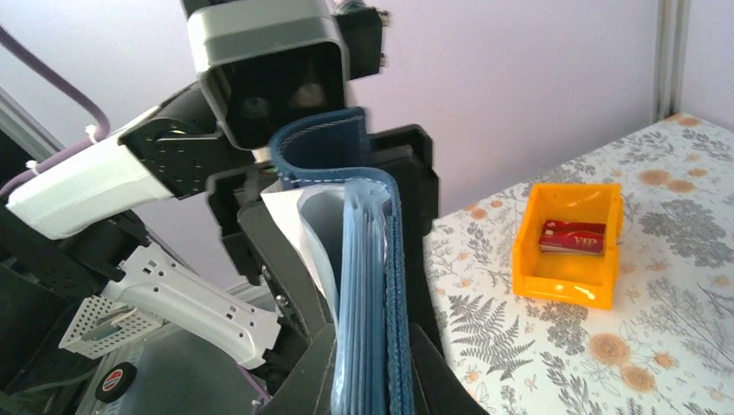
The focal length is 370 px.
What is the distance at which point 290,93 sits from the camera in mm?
125

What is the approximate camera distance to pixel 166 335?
2.674 ft

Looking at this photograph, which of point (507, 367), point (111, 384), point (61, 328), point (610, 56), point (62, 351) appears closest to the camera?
point (507, 367)

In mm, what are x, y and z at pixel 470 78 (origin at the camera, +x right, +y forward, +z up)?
(173, 630, 226)

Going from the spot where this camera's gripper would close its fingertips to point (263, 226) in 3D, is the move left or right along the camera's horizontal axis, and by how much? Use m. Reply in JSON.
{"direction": "left", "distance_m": 0.039}

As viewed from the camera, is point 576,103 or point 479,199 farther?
point 479,199

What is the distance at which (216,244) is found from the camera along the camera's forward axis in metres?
0.755

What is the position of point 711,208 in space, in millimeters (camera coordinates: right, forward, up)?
(491, 527, 3)

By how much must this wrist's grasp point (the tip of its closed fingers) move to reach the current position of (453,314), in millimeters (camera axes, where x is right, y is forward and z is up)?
(130, 476, -125)

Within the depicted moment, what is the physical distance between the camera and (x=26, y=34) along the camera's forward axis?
49.4 centimetres

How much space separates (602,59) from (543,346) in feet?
1.661

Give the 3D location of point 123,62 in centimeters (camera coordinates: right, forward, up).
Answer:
(-35.6, 53.4, 21.5)

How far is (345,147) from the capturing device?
0.460ft

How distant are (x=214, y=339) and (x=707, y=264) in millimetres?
625

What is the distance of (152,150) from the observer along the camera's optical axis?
24.4 cm

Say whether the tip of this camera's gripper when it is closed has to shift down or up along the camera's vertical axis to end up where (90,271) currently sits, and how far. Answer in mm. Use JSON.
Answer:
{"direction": "down", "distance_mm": 27}

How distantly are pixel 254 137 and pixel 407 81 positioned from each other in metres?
0.525

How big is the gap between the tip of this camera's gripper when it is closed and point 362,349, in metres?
0.038

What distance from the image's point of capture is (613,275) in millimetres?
460

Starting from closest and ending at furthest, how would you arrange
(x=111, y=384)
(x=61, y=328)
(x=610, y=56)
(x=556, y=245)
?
(x=556, y=245) < (x=610, y=56) < (x=111, y=384) < (x=61, y=328)

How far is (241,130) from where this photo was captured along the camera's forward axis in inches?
5.29

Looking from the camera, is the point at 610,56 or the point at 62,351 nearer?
the point at 610,56

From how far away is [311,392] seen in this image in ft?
0.196

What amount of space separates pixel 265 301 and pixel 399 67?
1.701 feet

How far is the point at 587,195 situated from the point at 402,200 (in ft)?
1.720

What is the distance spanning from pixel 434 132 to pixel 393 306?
644mm
